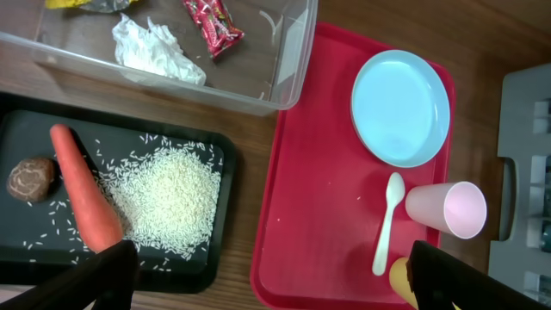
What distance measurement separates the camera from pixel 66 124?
32.2 cm

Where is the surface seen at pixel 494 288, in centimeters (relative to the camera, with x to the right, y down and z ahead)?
(4.9, 3.0, 6.2)

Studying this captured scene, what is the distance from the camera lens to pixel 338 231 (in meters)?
0.409

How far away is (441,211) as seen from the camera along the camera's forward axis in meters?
0.366

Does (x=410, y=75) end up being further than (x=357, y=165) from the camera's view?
Yes

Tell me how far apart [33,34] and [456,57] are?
2.085 feet

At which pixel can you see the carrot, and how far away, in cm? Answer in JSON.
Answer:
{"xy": [82, 194], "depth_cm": 29.5}

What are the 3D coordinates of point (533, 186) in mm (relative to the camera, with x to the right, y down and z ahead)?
(421, 50, 453)

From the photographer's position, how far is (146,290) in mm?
306

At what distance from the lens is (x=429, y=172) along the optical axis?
1.518 feet

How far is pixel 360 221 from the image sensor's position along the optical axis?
420 millimetres

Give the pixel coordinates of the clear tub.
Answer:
(293, 77)

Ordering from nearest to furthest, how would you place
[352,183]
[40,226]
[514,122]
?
[40,226] < [352,183] < [514,122]

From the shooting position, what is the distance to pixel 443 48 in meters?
0.495

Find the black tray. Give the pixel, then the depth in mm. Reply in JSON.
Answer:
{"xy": [25, 129], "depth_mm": 310}

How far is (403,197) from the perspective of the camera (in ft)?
1.439

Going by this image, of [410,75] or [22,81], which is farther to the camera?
[410,75]

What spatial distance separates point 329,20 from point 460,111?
28.7 centimetres

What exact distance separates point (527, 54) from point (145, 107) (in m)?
0.714

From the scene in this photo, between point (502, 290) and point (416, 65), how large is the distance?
46.5 cm
